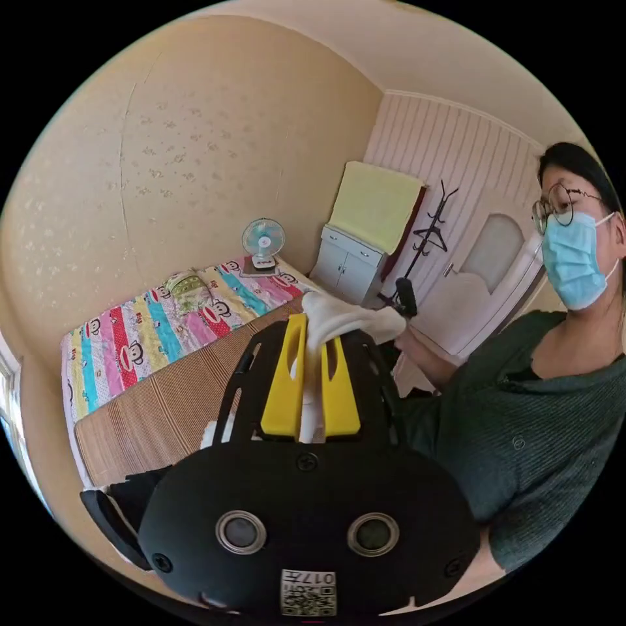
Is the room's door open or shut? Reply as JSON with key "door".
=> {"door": "shut"}
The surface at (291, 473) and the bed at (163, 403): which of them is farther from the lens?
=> bed at (163, 403)
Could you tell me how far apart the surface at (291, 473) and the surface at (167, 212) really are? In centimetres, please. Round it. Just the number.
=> 163
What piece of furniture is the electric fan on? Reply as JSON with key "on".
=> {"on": "bed"}
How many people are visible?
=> There is one person visible.
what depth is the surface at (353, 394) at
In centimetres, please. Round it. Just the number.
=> 7
